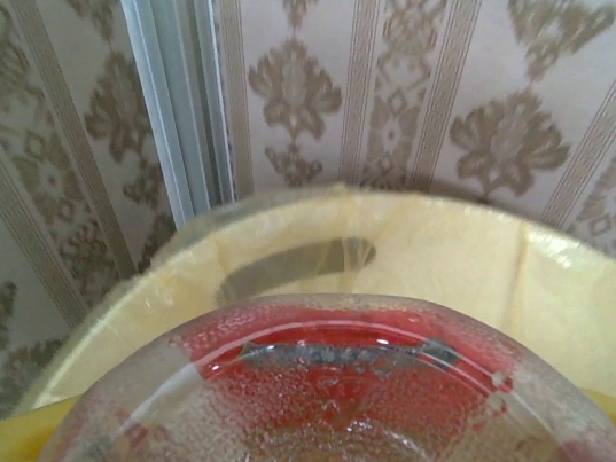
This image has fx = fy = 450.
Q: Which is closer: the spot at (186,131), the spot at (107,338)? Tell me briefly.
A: The spot at (107,338), I think.
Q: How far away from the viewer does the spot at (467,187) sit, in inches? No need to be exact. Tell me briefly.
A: I'd estimate 12 inches.
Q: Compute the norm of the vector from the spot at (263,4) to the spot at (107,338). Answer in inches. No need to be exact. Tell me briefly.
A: Straight line: 8 inches.
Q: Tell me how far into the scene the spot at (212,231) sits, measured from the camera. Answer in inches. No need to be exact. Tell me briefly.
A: Depth: 8 inches.
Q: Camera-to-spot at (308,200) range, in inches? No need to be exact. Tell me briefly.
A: About 8 inches from the camera.
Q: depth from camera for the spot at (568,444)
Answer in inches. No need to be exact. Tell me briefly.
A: 2 inches from the camera.
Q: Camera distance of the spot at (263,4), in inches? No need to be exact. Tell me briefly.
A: Looks like 11 inches.
